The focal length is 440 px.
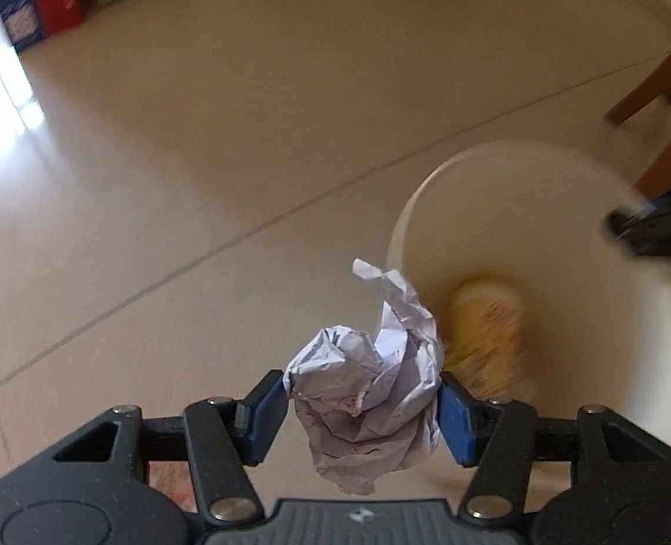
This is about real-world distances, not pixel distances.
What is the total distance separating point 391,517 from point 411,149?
0.67 m

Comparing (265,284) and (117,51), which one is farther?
(117,51)

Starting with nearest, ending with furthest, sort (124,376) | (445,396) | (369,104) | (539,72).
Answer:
(445,396) → (124,376) → (369,104) → (539,72)

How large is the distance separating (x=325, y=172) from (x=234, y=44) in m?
0.38

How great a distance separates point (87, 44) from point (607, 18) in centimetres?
155.9

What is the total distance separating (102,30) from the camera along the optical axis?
802 mm

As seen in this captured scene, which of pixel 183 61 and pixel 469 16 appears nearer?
pixel 183 61

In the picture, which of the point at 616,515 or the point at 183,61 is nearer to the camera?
the point at 616,515

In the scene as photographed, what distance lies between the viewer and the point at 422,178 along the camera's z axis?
2.142 ft

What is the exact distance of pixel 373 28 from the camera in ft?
2.75

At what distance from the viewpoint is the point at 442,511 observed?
0.197ft

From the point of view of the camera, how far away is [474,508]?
60 millimetres

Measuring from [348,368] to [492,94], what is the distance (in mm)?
808

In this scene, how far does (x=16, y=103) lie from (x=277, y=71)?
0.56m

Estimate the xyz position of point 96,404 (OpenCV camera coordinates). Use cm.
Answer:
(-28.6, 15.4, 45.4)

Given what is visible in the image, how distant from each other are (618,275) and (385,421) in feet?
1.06

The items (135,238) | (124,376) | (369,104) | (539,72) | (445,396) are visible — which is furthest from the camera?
(539,72)

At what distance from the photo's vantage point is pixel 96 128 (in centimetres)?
65.5

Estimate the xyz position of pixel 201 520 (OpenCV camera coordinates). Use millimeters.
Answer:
(-22, 40, 61)

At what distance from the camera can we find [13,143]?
24.99 inches

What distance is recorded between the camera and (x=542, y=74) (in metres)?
0.85

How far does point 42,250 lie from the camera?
54.1cm

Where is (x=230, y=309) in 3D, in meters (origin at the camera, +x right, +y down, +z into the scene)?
(-0.127, 0.044, 0.526)
